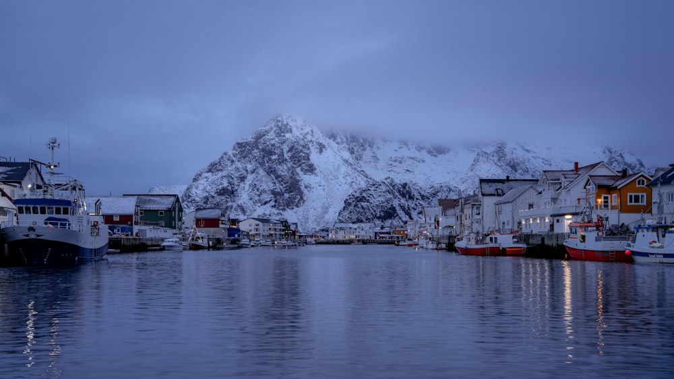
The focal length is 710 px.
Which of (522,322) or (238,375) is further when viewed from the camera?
(522,322)

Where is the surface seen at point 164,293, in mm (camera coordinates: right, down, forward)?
(-8437, 5085, 34625)

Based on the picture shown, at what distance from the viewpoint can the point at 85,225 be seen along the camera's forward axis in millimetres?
66250

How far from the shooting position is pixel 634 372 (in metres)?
15.5

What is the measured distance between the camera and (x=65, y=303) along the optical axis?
1146 inches

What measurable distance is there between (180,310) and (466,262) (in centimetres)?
4933

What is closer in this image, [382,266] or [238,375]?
[238,375]

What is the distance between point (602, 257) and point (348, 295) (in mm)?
45824

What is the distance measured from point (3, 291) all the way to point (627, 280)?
114 feet

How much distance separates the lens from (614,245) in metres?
71.1

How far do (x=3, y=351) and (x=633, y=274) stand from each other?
4150cm

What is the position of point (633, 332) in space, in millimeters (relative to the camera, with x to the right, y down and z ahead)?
(8927, 4296, 21250)

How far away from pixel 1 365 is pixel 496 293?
24162mm

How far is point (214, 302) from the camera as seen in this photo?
30156 mm

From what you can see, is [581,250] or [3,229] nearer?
[3,229]

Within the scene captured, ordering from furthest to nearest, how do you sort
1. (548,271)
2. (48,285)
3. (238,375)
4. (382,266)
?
(382,266)
(548,271)
(48,285)
(238,375)

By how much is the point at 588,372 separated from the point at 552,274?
35.1 meters

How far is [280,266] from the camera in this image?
65.4 meters

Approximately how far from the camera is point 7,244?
5941 cm

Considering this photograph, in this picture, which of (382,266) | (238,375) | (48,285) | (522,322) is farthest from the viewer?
(382,266)

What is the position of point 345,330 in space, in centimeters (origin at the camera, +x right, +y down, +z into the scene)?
(26, 438, 2195)

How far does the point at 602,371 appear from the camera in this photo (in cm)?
1563

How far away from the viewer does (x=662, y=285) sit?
38.8 metres
